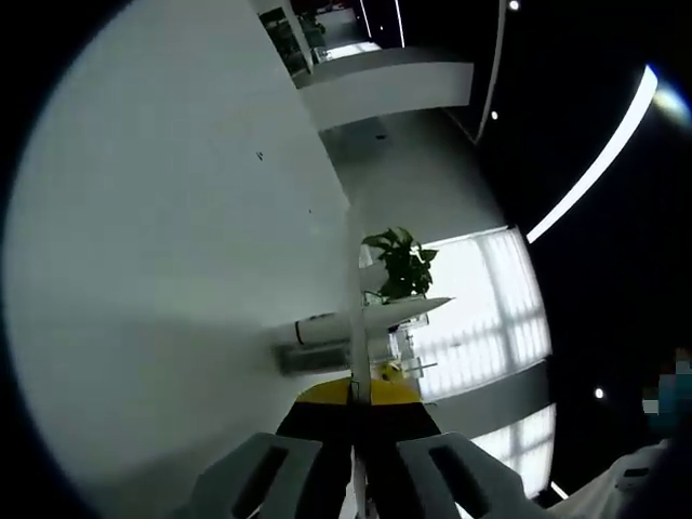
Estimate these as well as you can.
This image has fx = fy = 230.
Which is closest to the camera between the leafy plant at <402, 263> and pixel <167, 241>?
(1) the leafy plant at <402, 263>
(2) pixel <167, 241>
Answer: (2)
